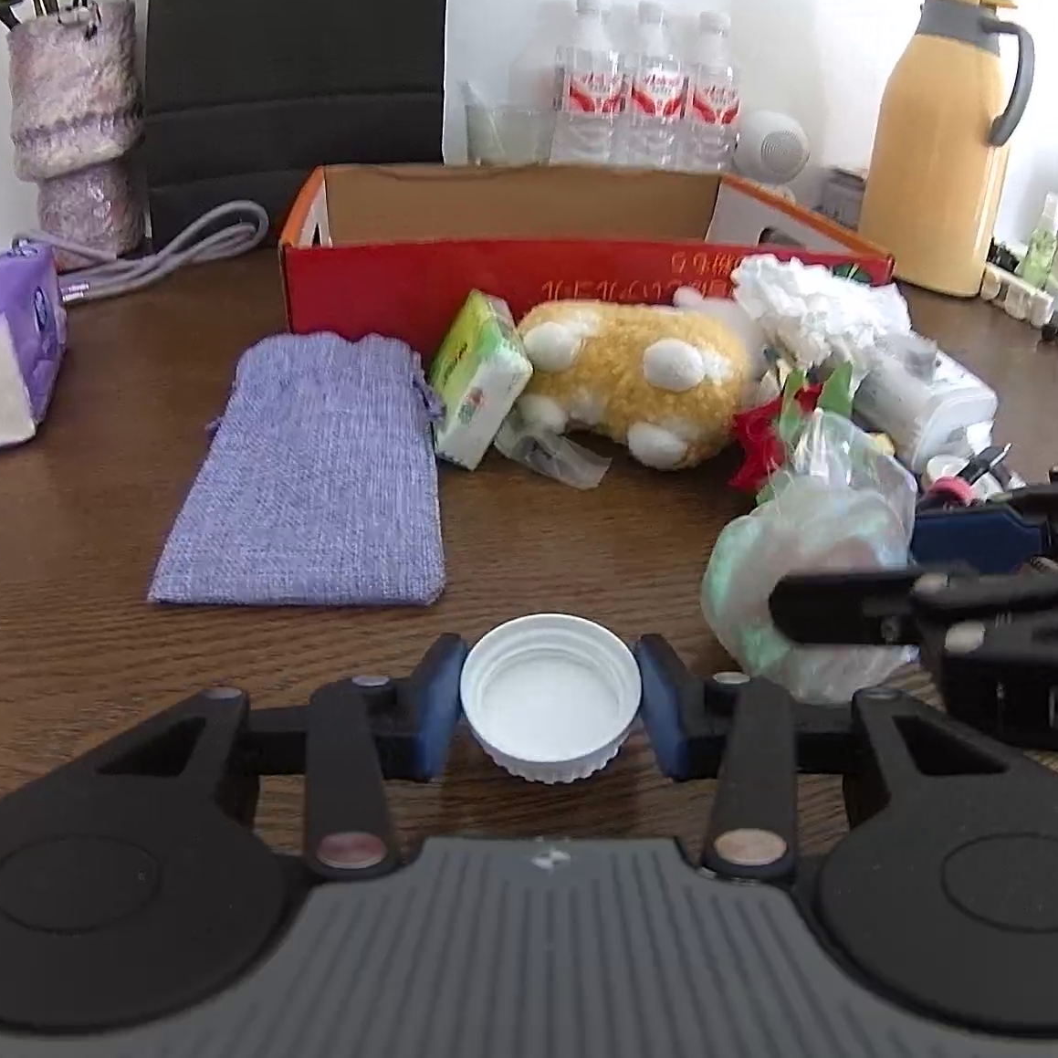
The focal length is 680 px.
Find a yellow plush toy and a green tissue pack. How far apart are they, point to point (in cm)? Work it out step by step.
Yellow plush toy: pixel (639, 383), depth ≈ 24.8 cm
Green tissue pack: pixel (479, 388), depth ≈ 24.3 cm
Gap across the image ≈ 5.8 cm
Depth gap = 24.8 - 24.3 = 0.5 cm
Distance = sqrt(gap across the image^2 + depth gap^2) = sqrt(5.8^2 + 0.5^2) = 5.8 cm
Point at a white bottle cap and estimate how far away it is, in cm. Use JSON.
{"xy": [549, 712], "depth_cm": 13.3}
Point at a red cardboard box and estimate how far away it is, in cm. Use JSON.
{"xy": [466, 274], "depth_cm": 30.0}
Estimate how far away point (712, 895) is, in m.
0.052
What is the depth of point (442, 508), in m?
0.241
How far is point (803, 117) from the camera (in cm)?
64.9
